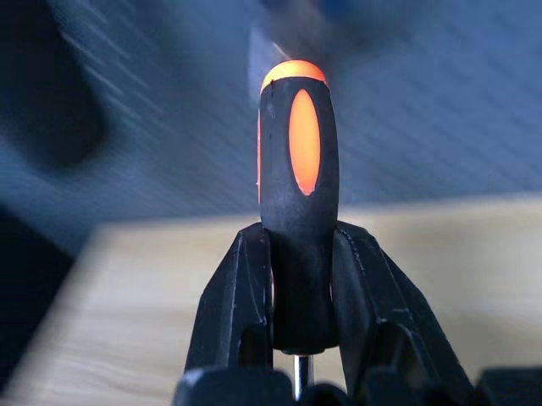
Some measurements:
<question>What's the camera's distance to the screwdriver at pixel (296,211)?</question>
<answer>About 9.0cm.</answer>
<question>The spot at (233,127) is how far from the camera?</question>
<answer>About 27.6cm.</answer>
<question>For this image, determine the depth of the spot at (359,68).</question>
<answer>About 21.5cm.</answer>
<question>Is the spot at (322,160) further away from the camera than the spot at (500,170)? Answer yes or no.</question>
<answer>No.</answer>
